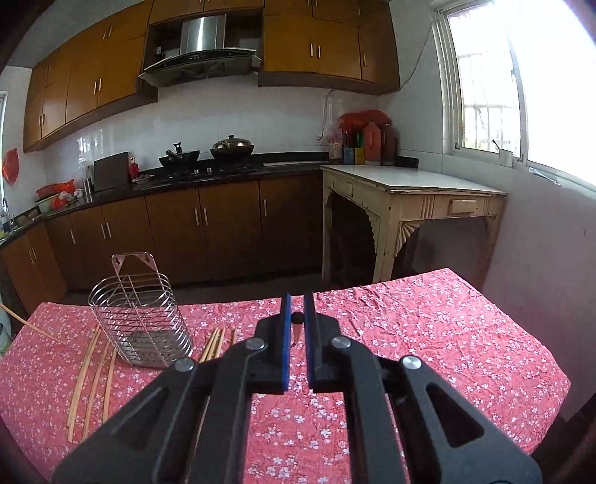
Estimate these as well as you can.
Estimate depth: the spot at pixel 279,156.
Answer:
It's 6.0 feet away.
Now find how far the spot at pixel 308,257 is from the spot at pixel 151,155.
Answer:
That's roughly 5.2 feet.
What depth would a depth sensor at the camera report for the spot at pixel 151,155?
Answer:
5.1 feet, roughly.
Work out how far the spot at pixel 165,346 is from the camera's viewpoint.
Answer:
I'd say 1.0 feet.
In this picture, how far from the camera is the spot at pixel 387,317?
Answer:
1.3 feet, roughly.
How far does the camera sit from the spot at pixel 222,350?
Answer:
1.1 feet from the camera.
